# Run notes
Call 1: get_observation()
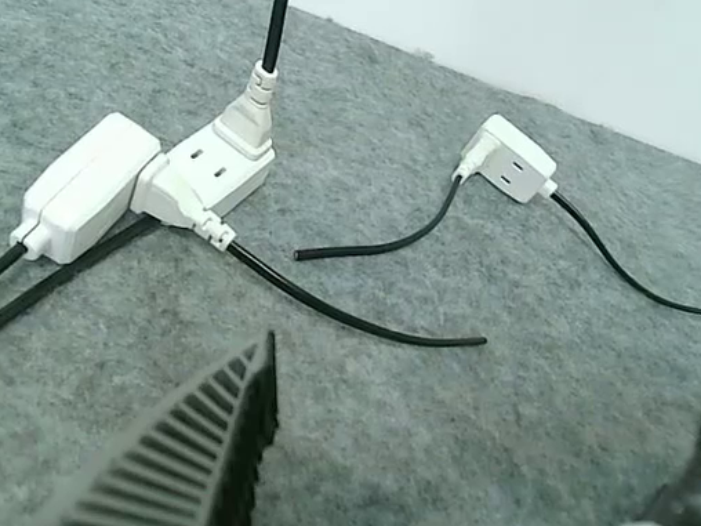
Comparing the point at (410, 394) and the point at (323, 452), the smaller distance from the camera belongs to the point at (323, 452).
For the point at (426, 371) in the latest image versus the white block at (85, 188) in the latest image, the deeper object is the point at (426, 371) in the latest image.
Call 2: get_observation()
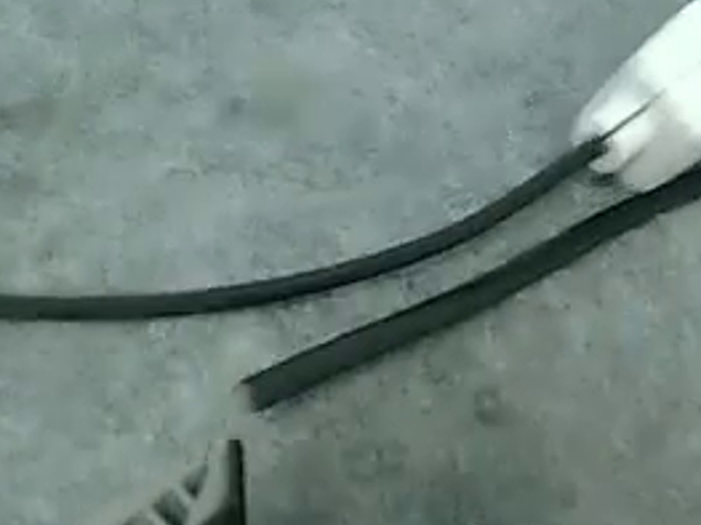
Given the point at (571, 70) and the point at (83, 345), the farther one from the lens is the point at (571, 70).
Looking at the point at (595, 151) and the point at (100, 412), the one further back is the point at (595, 151).
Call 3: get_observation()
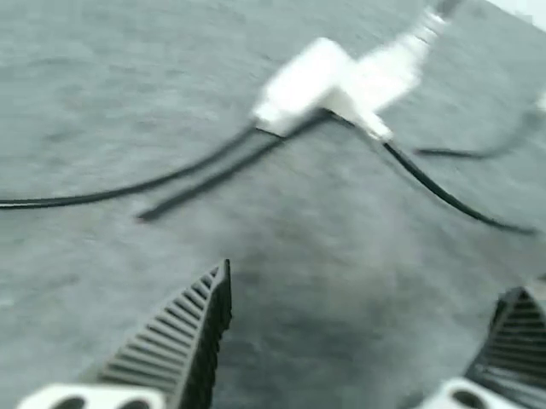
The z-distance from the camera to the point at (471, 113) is 0.27 meters.
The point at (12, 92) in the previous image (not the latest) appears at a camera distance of 0.18 meters.
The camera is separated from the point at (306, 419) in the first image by 0.22 meters.
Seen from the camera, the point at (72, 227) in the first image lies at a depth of 0.19 meters.
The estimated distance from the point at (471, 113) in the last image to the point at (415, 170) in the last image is 0.10 meters.
